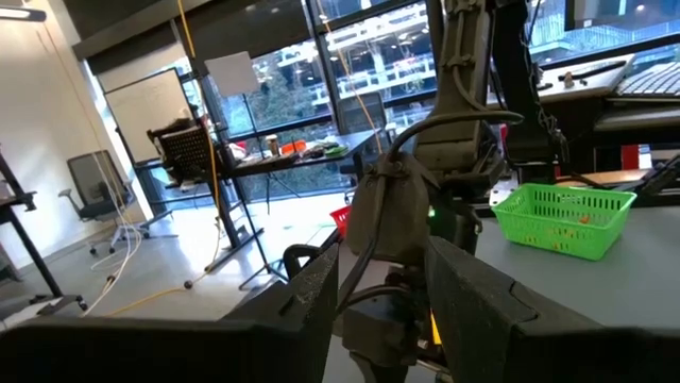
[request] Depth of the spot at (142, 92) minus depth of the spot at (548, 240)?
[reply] ~3.07 m.
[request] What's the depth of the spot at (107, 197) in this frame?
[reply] ~3.63 m.
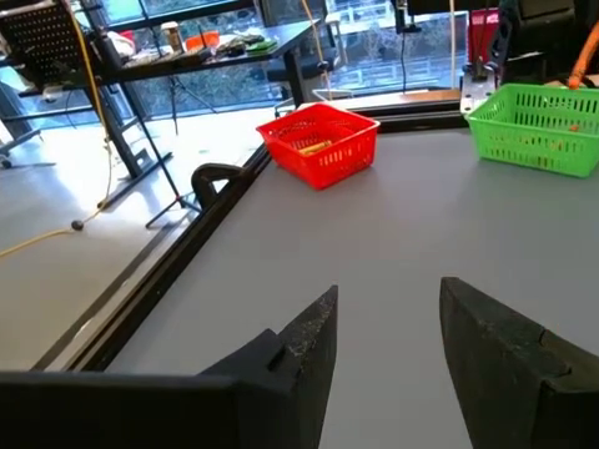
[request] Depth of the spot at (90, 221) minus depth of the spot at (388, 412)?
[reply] ~2.38 m.
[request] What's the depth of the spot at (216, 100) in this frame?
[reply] ~3.66 m.
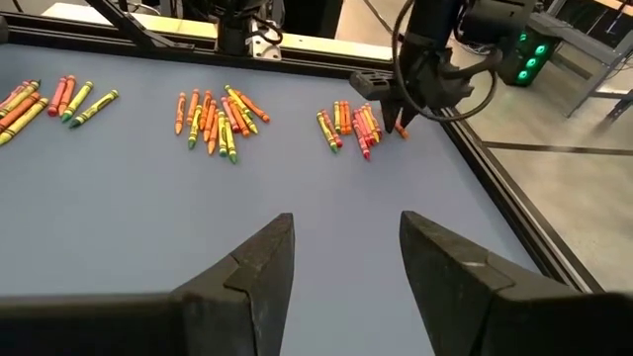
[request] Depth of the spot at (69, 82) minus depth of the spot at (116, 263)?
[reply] ~0.16 m.
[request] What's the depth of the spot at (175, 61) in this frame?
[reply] ~0.55 m.
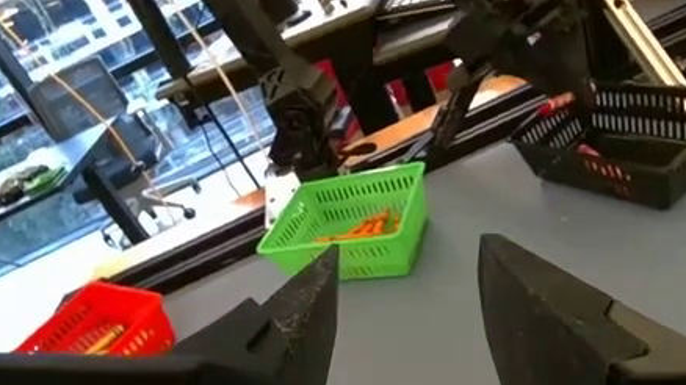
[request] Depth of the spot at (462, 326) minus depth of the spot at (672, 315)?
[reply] ~0.06 m.
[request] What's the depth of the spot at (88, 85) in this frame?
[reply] ~3.00 m.
